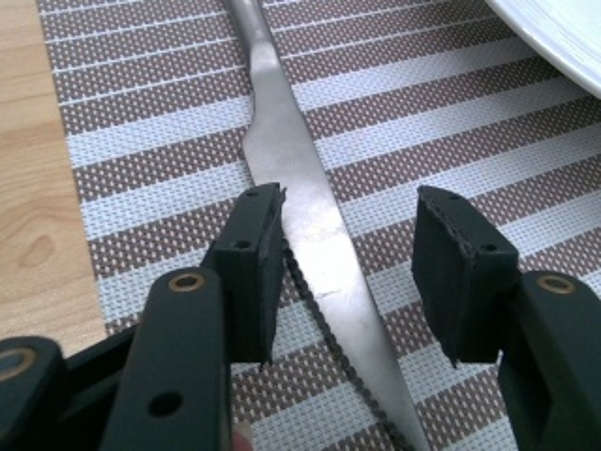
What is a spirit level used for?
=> It is used to check whether a surface is horizontal or vertical.
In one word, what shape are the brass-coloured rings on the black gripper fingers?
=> round
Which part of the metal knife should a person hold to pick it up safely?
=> the handle
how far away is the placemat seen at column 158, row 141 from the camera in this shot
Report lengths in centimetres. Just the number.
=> 12.1
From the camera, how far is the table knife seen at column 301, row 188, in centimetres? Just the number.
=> 11.8
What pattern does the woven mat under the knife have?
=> brown and white stripes
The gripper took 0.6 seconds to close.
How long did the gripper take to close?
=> 0.6 seconds
